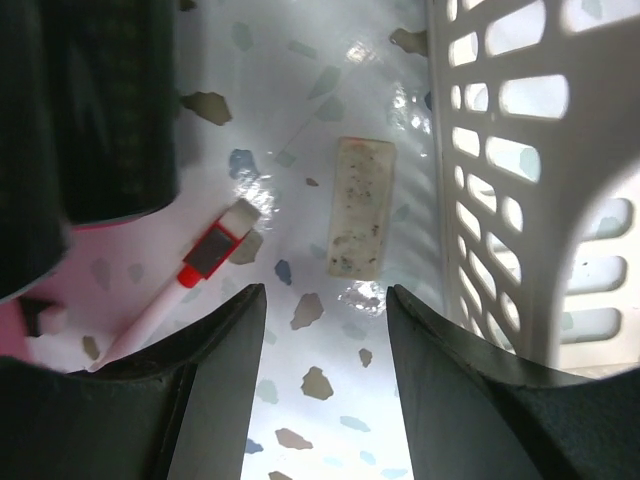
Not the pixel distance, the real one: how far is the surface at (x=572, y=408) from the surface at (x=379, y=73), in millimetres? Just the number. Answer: 127
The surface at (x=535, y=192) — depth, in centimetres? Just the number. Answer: 8.2
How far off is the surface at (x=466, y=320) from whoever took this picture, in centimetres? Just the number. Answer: 15.0
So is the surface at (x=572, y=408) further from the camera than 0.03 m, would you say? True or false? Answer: true
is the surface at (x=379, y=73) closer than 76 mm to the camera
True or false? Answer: false
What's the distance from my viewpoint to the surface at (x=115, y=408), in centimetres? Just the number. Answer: 4.8
